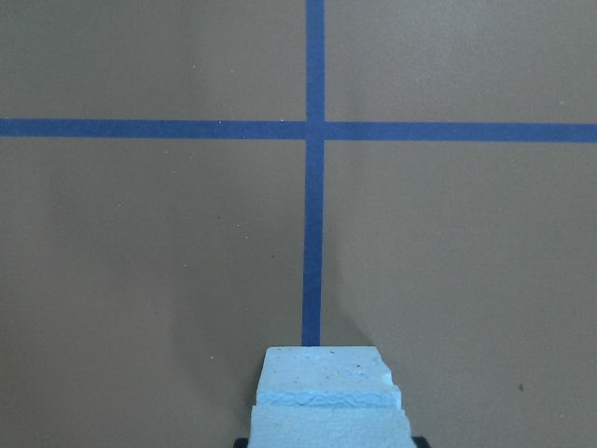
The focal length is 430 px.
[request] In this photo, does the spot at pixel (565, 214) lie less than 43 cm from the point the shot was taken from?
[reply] Yes.
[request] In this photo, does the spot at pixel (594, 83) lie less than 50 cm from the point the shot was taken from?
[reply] Yes.
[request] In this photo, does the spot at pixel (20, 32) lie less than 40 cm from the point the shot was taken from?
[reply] Yes.
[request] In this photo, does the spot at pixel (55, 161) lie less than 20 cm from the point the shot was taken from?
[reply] No.
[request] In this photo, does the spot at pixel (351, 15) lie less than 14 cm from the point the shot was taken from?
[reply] No.
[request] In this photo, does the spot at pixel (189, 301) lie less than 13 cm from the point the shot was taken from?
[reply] No.
